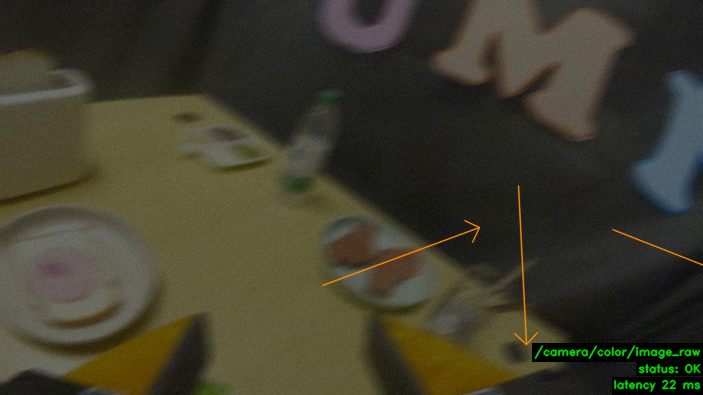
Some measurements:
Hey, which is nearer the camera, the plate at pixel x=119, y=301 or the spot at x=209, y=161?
The plate at pixel x=119, y=301, I think.
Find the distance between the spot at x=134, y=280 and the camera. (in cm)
It's 30.2 centimeters away.
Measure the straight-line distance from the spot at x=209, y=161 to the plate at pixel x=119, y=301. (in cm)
I'd say 36.8 centimeters.
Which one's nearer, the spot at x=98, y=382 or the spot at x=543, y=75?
The spot at x=98, y=382 is closer.
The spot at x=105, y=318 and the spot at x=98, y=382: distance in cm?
approx 25.5 centimeters
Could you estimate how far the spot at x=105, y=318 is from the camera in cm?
24.6 centimeters or so.
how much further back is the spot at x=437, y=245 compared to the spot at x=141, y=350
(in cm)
67.9 centimeters.
